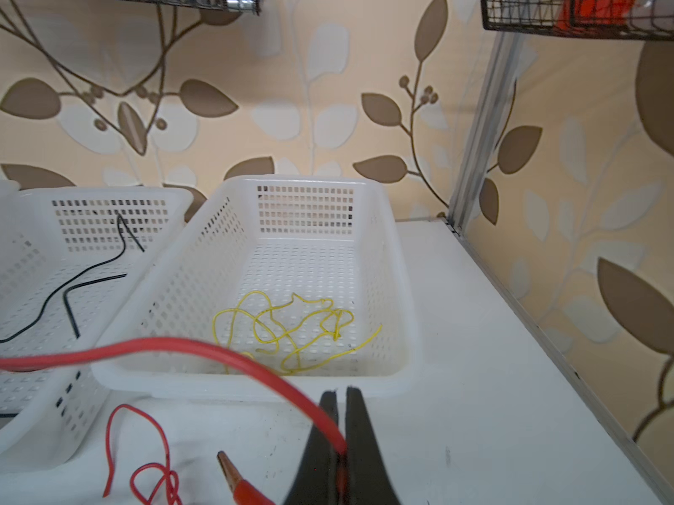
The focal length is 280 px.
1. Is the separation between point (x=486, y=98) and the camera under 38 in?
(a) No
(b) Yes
(b) Yes
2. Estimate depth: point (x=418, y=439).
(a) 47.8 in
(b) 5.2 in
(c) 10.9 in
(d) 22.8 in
(c) 10.9 in
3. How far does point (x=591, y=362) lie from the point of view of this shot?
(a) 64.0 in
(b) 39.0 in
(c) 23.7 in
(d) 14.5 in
(d) 14.5 in
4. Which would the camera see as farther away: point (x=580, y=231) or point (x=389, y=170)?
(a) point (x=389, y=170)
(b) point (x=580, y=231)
(a) point (x=389, y=170)
